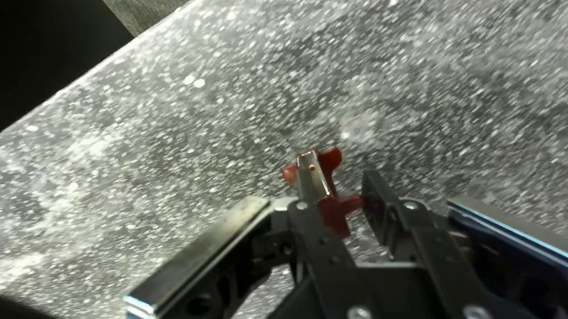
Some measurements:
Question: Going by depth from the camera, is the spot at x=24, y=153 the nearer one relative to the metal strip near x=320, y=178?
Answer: Nope

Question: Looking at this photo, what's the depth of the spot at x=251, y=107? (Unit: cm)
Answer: Somewhere near 23 centimeters.

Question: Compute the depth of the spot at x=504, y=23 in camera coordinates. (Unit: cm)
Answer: 22 centimeters.

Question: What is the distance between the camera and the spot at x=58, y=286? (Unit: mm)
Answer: I'd estimate 269 millimeters.

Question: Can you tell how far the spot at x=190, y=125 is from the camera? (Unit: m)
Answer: The depth is 0.23 meters.

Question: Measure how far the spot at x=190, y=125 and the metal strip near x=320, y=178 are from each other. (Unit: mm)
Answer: Roughly 105 millimeters in a straight line.

